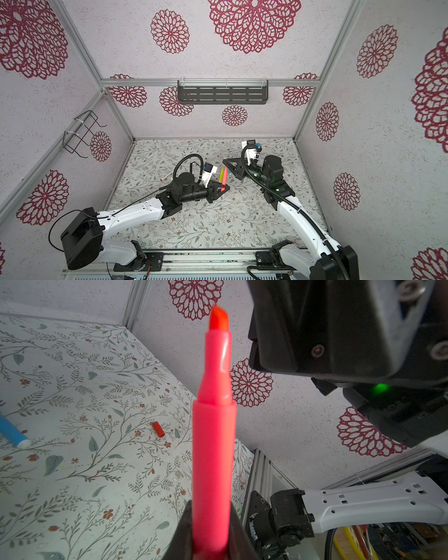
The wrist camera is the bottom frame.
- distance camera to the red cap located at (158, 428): 40.1 cm.
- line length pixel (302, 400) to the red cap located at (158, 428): 47.8 cm.
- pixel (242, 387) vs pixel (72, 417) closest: Pixel (72, 417).
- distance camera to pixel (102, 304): 54.7 cm.
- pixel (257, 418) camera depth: 62.5 cm.
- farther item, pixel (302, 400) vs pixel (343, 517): Pixel (302, 400).
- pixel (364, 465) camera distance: 54.5 cm.
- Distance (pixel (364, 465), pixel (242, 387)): 49.9 cm.
